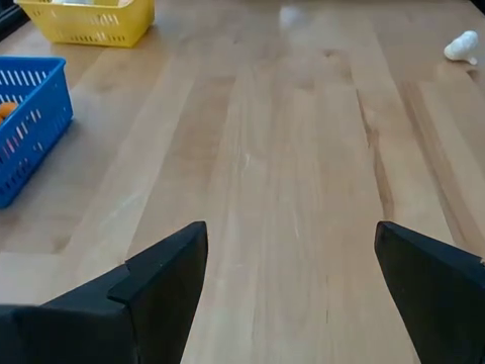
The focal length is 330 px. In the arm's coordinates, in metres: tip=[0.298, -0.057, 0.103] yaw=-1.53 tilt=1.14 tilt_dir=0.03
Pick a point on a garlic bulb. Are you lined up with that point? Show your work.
Garlic bulb: at (458, 51)
Going straight down, the gripper lands at: (276, 355)
Gap right in the picture ≈ 0.236 m
Gap up in the picture ≈ 0.345 m
Picture right, in the arm's axes = (cos(yaw), sin(yaw)) = (cos(-1.53), sin(-1.53)) = (0.041, -0.999)
Picture up, in the arm's axes = (-sin(yaw), cos(yaw)) = (0.999, 0.041)
Move = gap right × picture right + gap up × picture up = 0.236 × (0.041, -0.999) + 0.345 × (0.999, 0.041) = (0.354, -0.222) m
Goal = tip + move = (0.298, -0.057) + (0.354, -0.222) = (0.652, -0.279) m
Distance to move = √(0.354² + (-0.222)²) = 0.418 m
Lined up (within 0.02 m)? 0.418 ≥ 0.02, so no
